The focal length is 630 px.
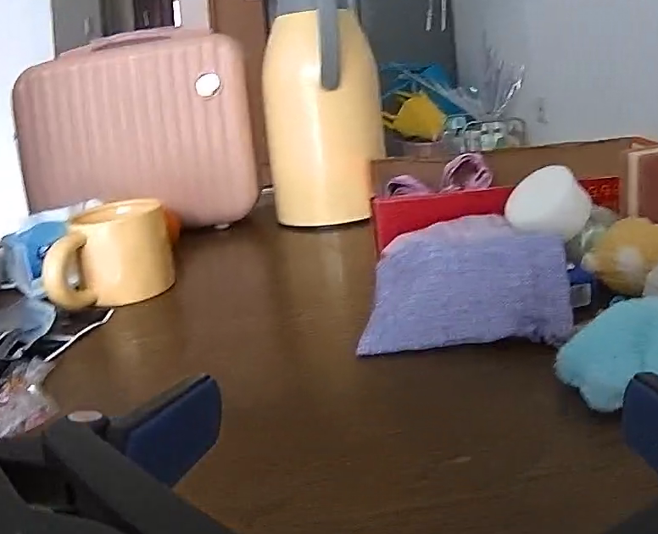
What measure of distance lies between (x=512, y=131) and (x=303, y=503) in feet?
7.162

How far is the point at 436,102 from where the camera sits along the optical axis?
9.131 feet

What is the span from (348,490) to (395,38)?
123.85 inches

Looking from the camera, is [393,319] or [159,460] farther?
[393,319]

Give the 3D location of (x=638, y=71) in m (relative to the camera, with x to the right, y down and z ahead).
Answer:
(0.752, -0.479, 1.369)

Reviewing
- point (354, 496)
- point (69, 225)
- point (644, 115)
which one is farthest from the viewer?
point (644, 115)

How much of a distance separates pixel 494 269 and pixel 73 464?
0.343 meters

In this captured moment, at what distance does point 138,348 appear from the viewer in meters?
0.446

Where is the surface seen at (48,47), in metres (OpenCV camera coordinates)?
(-1.315, -0.965, 2.581)

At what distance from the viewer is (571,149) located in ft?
2.259

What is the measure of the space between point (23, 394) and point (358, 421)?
20.7cm

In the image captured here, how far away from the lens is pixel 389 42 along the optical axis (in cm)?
313.1

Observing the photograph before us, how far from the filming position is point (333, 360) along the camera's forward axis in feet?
1.283

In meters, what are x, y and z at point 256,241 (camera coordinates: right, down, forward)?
(-0.080, -0.028, 0.696)

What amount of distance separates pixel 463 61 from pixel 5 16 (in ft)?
7.448

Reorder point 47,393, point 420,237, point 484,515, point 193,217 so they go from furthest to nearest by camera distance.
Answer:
point 193,217
point 420,237
point 47,393
point 484,515

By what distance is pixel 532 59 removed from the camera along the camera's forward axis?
2.081m

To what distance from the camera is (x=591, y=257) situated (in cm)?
41.6

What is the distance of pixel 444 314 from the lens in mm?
389

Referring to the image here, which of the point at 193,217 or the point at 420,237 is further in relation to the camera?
the point at 193,217

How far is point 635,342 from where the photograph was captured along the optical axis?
0.287m

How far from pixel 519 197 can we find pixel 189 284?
0.305 meters
